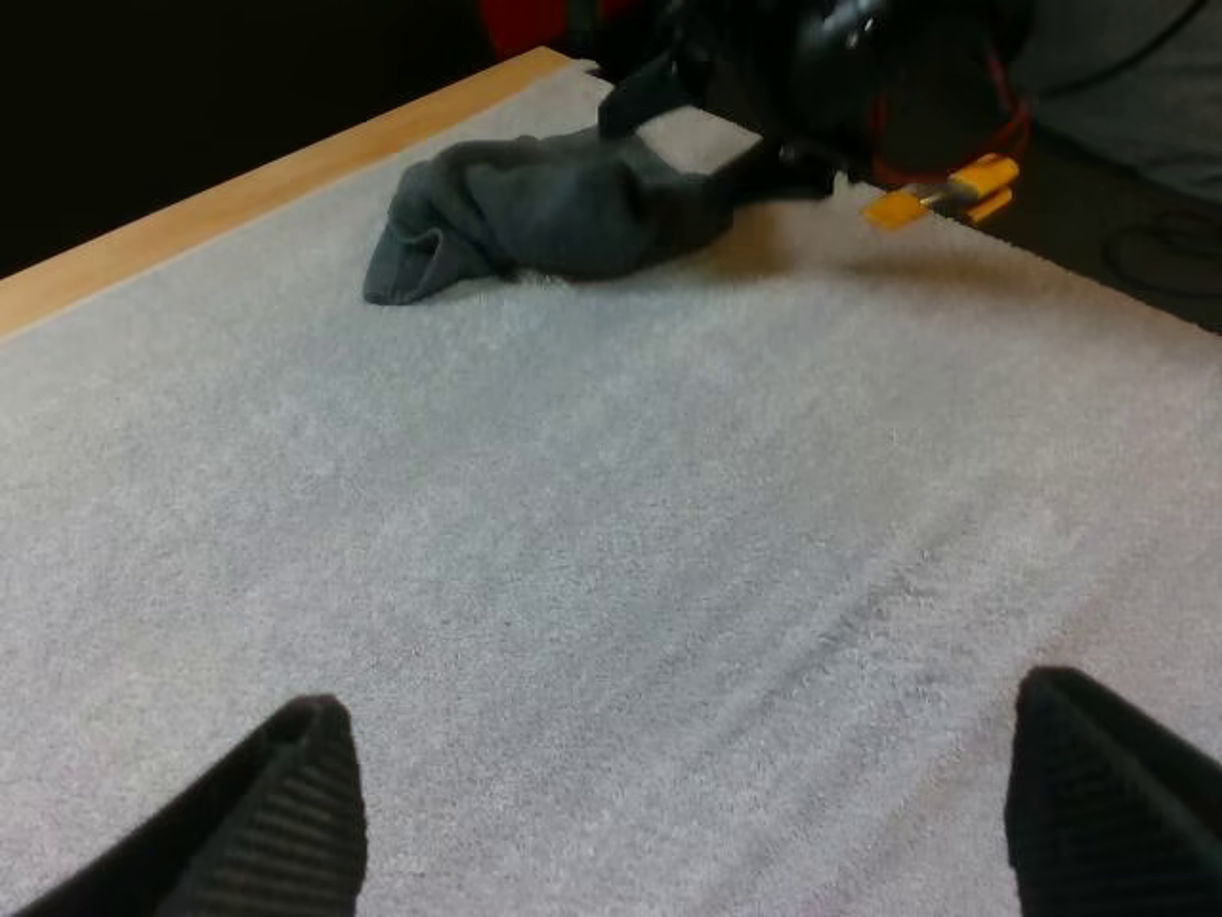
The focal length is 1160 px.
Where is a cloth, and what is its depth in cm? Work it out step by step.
Position in the image: (575, 205)
Edge pixels: (385, 229), (707, 187)
Apparent size = √((707 − 385)² + (229 − 187)²) = 325 px
Actual size ≈ 18.7 cm
Distance from the camera = focal length × actual size ÷ apparent size = 1160 × 18.7 ÷ 325 = 66.7 cm
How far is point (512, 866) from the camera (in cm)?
41.8
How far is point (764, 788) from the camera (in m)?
0.442
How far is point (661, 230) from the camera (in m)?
0.663
